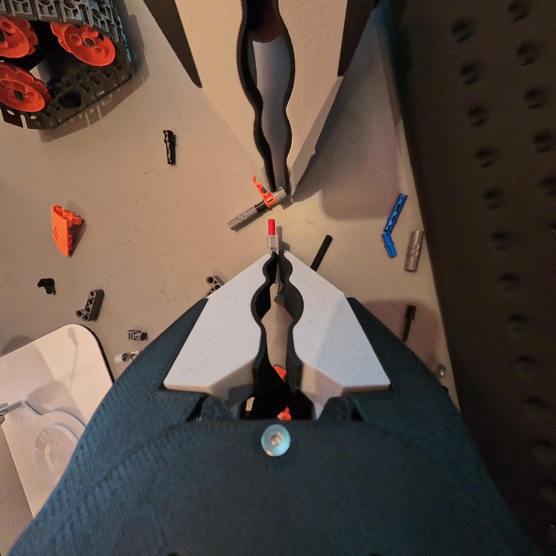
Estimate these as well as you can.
**Can you tell me which is farther away, the point at (72,21) or the point at (135,37)? Format: JSON**
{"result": "point at (135,37)"}

**How far from the camera would you say the point at (259,30) is, in metres? Format: JSON**
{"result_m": 0.118}

**What's farther from the viewpoint: the point at (66,55) or the point at (543,402)? Format: JSON**
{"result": "point at (66,55)"}

**Give the 3D distance separating the point at (259,30) and the point at (303,226). Report lengths in metres. Format: JSON**
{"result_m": 0.104}

